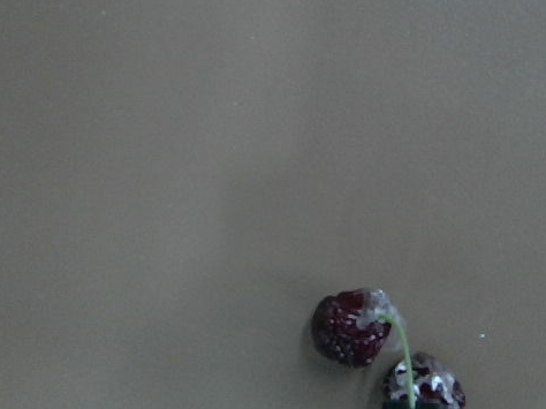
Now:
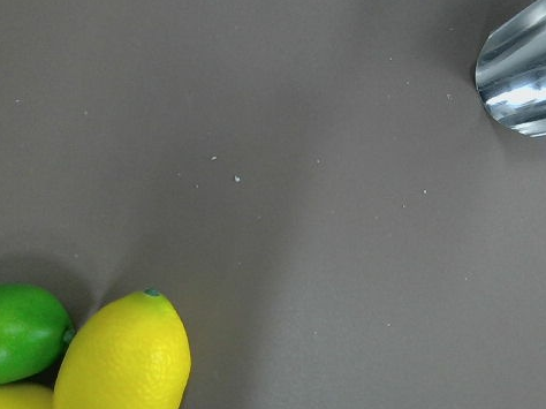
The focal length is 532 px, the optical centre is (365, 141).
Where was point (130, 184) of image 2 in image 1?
out of view
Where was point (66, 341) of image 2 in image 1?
out of view
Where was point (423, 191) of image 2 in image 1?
out of view
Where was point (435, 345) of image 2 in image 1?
out of view
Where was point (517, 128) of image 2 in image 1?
out of view
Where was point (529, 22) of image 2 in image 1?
out of view
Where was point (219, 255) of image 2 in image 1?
out of view
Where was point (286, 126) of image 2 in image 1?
out of view
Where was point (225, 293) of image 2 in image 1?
out of view
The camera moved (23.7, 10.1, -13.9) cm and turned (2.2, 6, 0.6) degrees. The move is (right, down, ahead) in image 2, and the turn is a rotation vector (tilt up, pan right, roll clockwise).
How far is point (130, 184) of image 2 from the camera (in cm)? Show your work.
Same point in image 1: out of view, so can't triangulate
Depth ≈ 33.2 cm
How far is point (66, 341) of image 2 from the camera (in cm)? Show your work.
Same point in image 1: out of view, so can't triangulate
Depth ≈ 30.1 cm
